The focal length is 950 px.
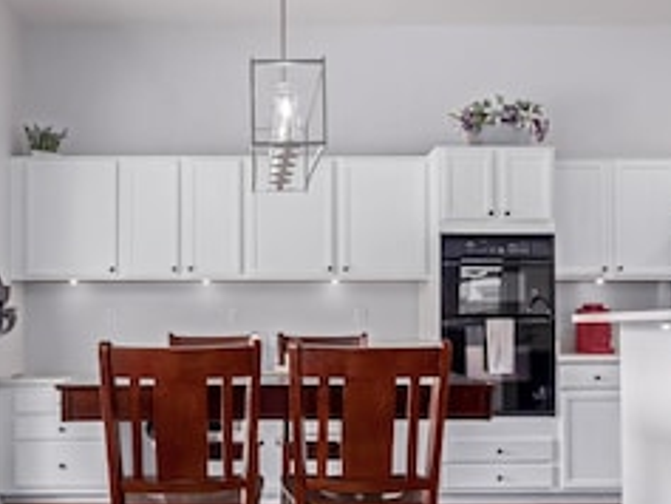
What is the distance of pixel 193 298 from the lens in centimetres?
615

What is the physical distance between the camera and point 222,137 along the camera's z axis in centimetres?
630

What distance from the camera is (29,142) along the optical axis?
233 inches

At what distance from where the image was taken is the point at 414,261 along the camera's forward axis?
5997 millimetres

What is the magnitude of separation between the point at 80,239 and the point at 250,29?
1809 mm

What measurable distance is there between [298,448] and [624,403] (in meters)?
2.33

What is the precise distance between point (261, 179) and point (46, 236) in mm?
1400

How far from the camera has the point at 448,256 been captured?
580cm

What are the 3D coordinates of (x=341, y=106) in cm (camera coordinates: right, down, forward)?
(2, -97, 643)

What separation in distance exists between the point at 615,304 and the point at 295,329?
81.8 inches

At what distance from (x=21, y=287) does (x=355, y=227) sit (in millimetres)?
2173

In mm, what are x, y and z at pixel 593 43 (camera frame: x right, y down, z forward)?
(1700, -1379, 6589)

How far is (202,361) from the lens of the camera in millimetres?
2510

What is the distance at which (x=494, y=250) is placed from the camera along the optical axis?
19.0ft

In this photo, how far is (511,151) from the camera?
588cm

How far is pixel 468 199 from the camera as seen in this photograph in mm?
5826

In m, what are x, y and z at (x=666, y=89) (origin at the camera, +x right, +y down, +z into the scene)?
(2.19, -1.07, 6.60)

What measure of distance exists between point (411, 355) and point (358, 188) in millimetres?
3433
